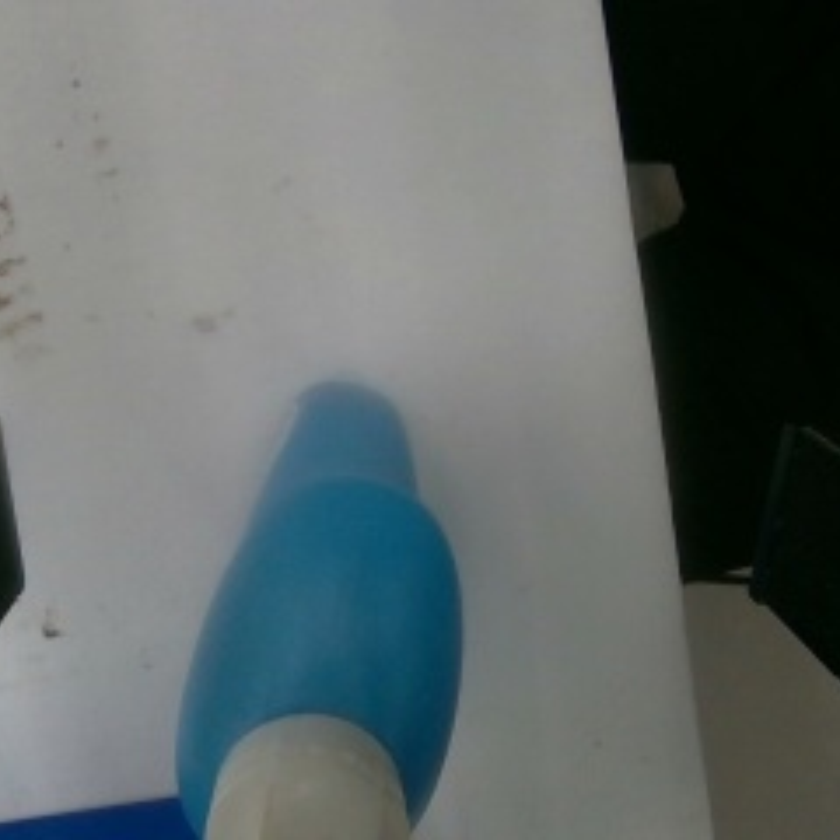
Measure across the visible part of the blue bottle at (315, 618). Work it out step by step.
True span ≈ 4.9 cm
Edges: (214, 598), (461, 647)
Span in the image = √((461 − 214)² + (647 − 598)²) = 252 px
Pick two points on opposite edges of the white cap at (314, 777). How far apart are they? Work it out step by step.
True span ≈ 2.9 cm
Edges: (218, 777), (397, 777)
Span in the image = 397 − 218 = 179 px
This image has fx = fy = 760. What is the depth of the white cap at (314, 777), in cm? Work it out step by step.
Distance = focal length × true span / span in the image = 760 × 2.9 / 179 = 12.3 cm
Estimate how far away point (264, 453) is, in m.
0.30
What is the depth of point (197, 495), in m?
0.30
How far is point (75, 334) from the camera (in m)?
0.29
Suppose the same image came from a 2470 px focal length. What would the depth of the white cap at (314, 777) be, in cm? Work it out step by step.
Distance = focal length × true span / span in the image = 2470 × 2.9 / 179 = 40.0 cm
